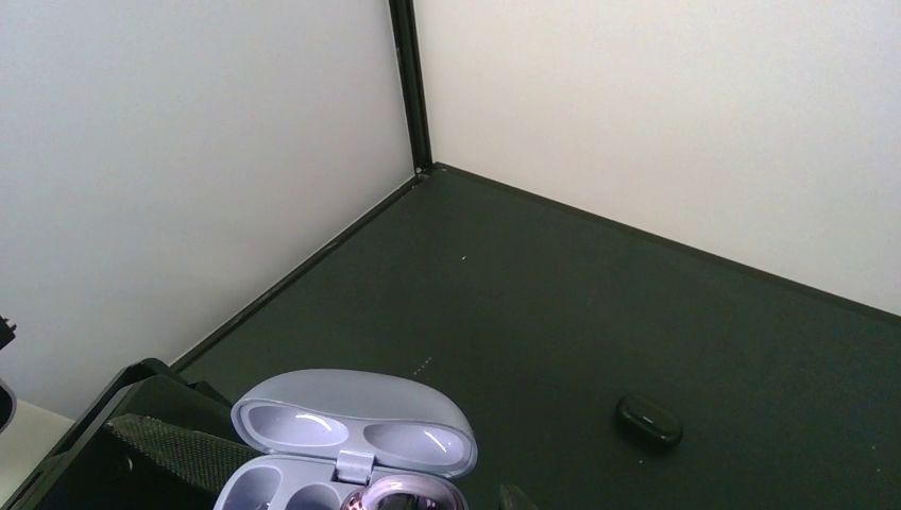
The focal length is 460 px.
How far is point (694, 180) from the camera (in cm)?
62.6
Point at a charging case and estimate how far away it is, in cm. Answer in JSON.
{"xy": [349, 427], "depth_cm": 11.1}
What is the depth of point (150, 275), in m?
0.586
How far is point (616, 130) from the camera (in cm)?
65.4
